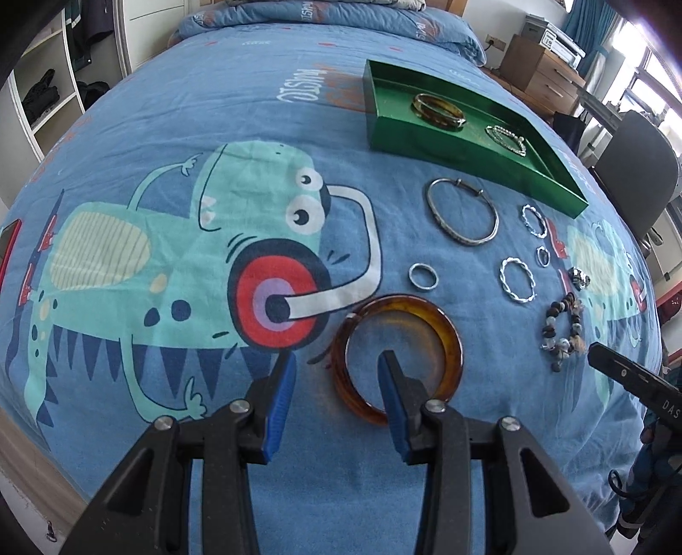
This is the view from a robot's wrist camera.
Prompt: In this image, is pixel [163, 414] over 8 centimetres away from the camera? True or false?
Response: true

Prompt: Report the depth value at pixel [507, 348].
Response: Relative to the camera, pixel [507, 348] sits at a depth of 15.2 centimetres.

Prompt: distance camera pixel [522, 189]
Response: Seen from the camera, pixel [522, 189] lies at a depth of 21.9 centimetres.

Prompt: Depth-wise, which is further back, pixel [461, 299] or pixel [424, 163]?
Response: Comparing how far pixel [461, 299] and pixel [424, 163] are from the camera, the farther is pixel [424, 163].

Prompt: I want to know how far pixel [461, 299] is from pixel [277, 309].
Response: A string stretched from pixel [461, 299] to pixel [277, 309] would measure 11.9 centimetres.

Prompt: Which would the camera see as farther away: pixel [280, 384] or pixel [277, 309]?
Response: Of pixel [280, 384] and pixel [277, 309], the one farther from the camera is pixel [277, 309].

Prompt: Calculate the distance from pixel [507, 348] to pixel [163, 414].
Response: The straight-line distance between pixel [507, 348] and pixel [163, 414] is 22.5 centimetres.

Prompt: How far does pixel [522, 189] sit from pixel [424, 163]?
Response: Going straight from pixel [424, 163] to pixel [522, 189] covers 12.3 centimetres.

